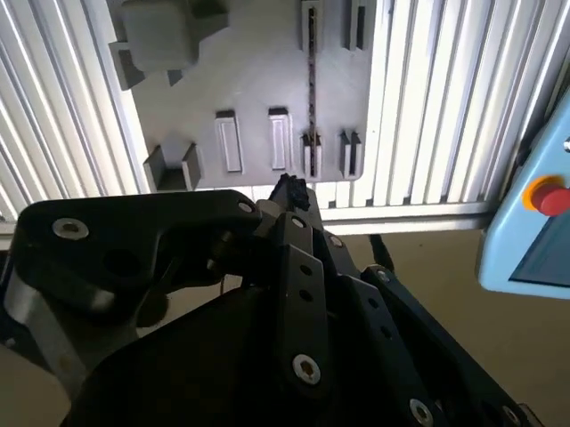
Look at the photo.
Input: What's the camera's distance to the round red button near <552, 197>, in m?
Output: 0.306
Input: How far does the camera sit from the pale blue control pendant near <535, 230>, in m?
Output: 0.347
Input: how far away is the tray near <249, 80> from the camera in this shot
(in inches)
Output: 11.7
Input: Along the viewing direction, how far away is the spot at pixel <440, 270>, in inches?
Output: 56.3
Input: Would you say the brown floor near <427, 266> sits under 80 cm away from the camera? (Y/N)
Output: N
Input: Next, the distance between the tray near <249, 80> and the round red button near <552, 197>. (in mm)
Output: 283
